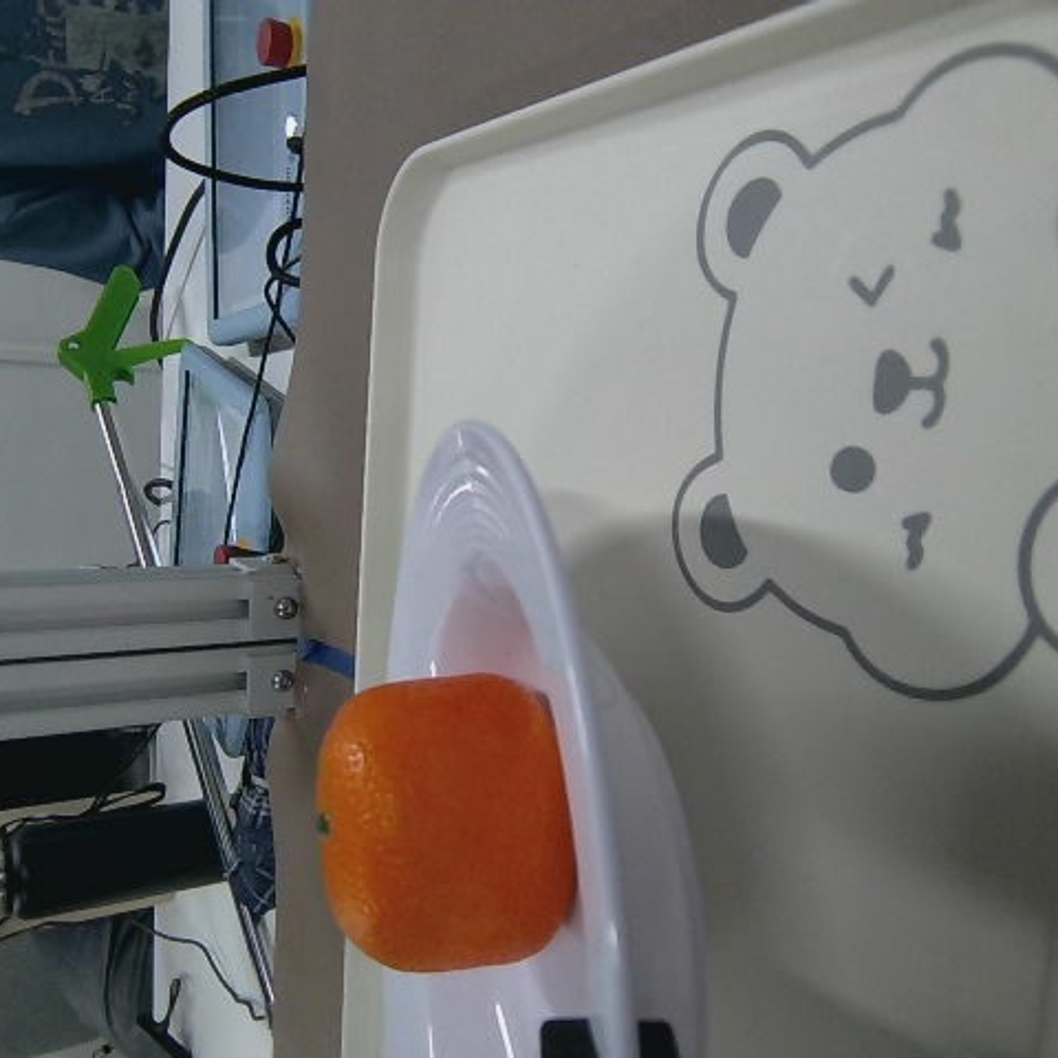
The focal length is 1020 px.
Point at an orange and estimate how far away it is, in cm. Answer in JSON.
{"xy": [439, 783], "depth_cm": 21.3}
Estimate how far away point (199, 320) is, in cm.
89.9
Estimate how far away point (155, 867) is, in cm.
82.1
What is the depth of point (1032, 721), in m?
0.167
